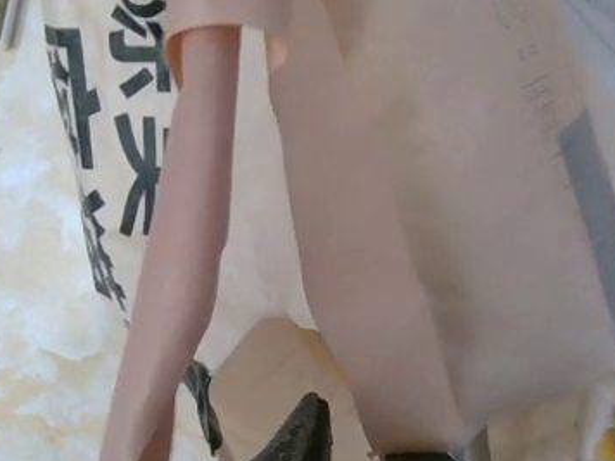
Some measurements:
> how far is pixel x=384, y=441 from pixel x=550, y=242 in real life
Looks like 42 millimetres.
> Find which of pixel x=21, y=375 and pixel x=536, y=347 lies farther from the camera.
Probably pixel x=21, y=375.
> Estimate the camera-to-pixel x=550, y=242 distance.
Pixel x=550, y=242 sits about 119 millimetres away.
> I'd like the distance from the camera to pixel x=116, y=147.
162 millimetres from the camera.
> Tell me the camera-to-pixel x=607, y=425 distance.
It's 148 millimetres away.
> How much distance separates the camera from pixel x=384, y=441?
It's 120 millimetres away.
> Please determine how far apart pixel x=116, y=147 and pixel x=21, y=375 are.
Straight line: 176 millimetres.
